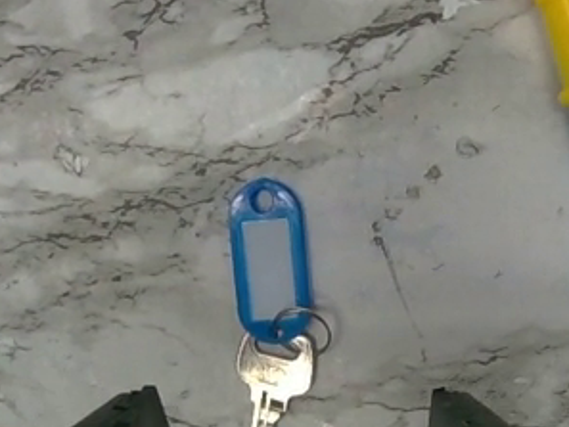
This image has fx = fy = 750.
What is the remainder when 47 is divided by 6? The remainder is 5, since 6 times 7 is 42.
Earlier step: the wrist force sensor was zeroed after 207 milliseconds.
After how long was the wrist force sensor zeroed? 207 milliseconds
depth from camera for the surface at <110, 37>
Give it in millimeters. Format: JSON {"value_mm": 234}
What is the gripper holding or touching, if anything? Nothing
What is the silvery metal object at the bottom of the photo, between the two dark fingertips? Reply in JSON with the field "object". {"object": "key"}
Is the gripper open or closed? The gripper is open, with its two dark fingertips spread wide apart.
